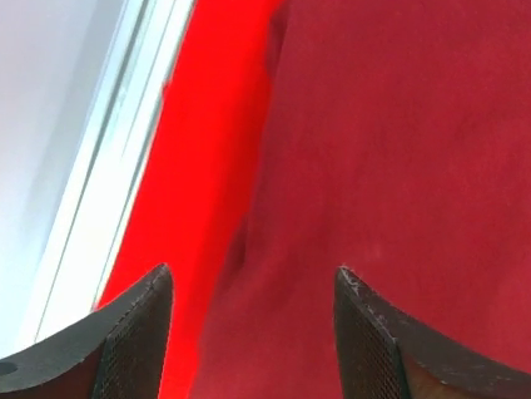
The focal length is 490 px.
<question>Euclidean distance, fingertips → the maroon cloth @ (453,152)? (Unit: m) Roughly is fine. Number only.</question>
<answer>0.10</answer>
